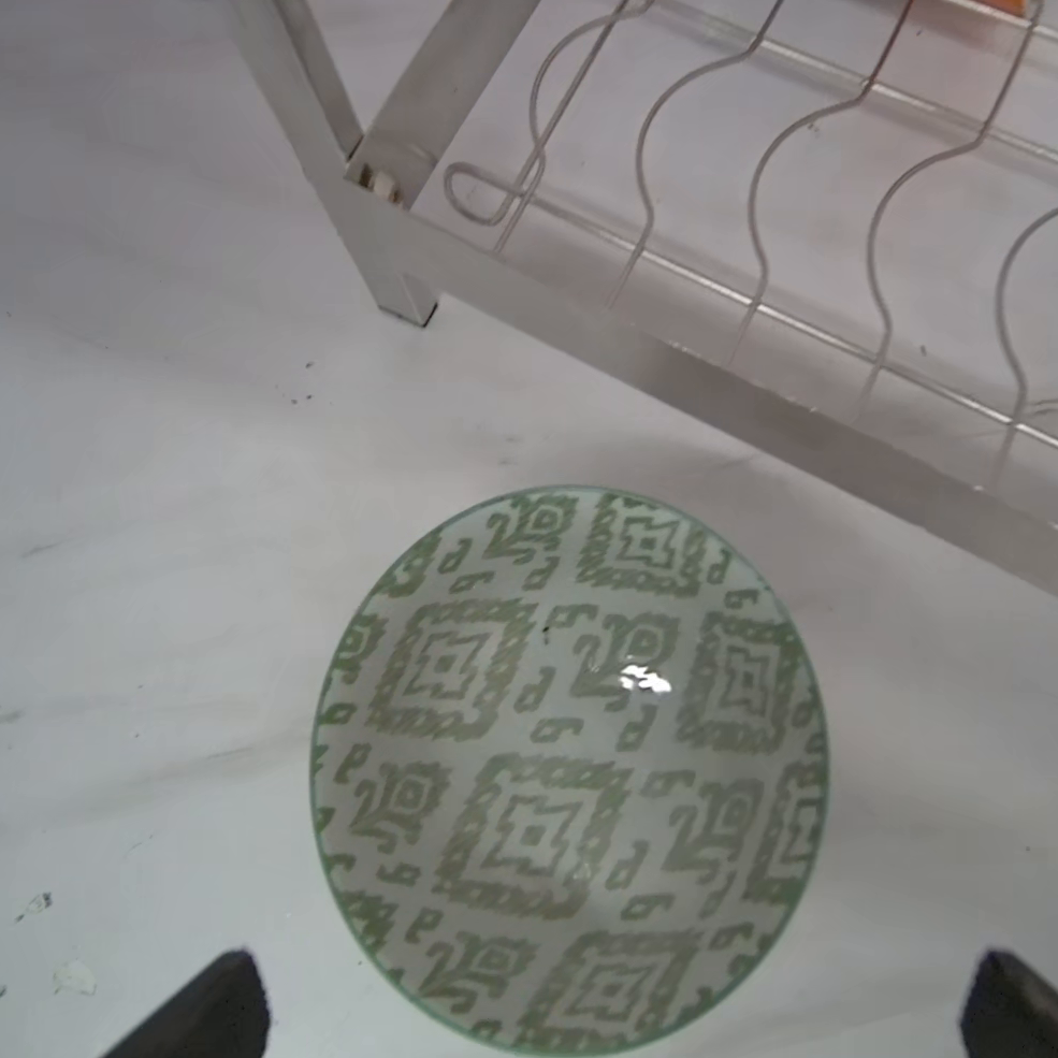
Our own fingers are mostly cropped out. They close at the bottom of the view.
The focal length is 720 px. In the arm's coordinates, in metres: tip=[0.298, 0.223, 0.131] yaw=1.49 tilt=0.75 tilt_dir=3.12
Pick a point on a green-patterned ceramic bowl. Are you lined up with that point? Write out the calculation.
Green-patterned ceramic bowl: pixel (574, 728)
Where the gripper would land if lowered vertically: (623, 895)
Gap right in the image ≈ -0.016 m
Gap up in the image ≈ 0.043 m
Image right, in the arm's axes = (cos(yaw), sin(yaw)) = (cos(1.49), sin(1.49)) = (0.081, 0.997)
Image up, in the arm's axes = (-sin(yaw), cos(yaw)) = (-0.997, 0.081)
Move = gap right · image right + gap up · image up = -0.016 · (0.081, 0.997) + 0.043 · (-0.997, 0.081) = (-0.044, -0.012) m
New position = tip + move = (0.298, 0.223) + (-0.044, -0.012) = (0.254, 0.211) m
Distance to move = √((-0.044)² + (-0.012)²) = 0.046 m
Lined up (within 0.02 m)? 0.046 ≥ 0.02, so no
